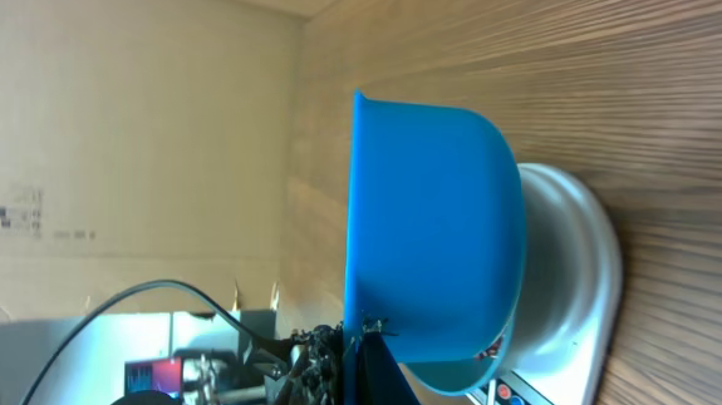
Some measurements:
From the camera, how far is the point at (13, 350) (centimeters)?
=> 233.1 centimeters
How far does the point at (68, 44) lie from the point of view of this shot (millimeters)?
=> 774 millimeters
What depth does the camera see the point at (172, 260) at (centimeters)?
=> 100.0 centimeters
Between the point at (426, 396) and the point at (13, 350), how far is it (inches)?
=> 113.4 inches
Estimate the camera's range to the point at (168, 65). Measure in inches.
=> 33.8 inches
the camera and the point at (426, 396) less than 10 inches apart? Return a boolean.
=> false
